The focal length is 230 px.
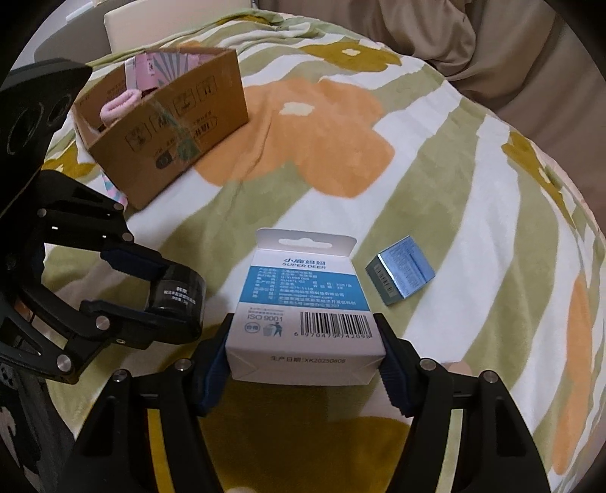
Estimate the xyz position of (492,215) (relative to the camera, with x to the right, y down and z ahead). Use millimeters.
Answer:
(191, -44, 173)

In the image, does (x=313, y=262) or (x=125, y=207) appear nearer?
(x=313, y=262)

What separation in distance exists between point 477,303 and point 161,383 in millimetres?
226

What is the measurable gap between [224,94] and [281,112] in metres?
0.080

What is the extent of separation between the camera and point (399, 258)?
154 millimetres

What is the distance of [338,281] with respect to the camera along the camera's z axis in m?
0.119

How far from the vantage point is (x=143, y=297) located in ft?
0.496

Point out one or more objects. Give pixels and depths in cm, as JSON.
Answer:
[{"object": "white-and-blue carton", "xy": [301, 303], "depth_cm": 10.0}]

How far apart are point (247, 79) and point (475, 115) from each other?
51.5 cm

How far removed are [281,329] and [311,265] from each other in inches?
1.95

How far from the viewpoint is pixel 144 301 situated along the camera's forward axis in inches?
5.90

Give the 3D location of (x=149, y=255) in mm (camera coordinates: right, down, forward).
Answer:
(-84, -2, 107)

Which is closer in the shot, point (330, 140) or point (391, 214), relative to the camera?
point (391, 214)

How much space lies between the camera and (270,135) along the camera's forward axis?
227 millimetres

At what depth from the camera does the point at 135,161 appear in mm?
155

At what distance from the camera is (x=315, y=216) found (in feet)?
0.650

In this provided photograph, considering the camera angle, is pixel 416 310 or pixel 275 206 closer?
pixel 416 310

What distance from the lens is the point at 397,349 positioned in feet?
0.261
